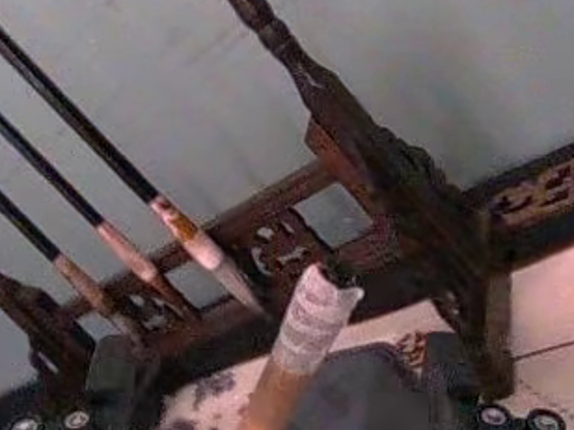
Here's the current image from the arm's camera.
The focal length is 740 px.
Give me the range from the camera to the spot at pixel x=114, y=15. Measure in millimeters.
439 mm.

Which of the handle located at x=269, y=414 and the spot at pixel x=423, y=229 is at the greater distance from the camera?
The spot at pixel x=423, y=229.

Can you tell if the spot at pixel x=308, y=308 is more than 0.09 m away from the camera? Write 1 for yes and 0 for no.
1

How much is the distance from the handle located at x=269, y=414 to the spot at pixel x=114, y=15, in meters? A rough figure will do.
0.31 m.

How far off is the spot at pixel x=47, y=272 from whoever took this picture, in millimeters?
623 mm.

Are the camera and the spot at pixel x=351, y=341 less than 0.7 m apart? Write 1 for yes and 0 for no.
1

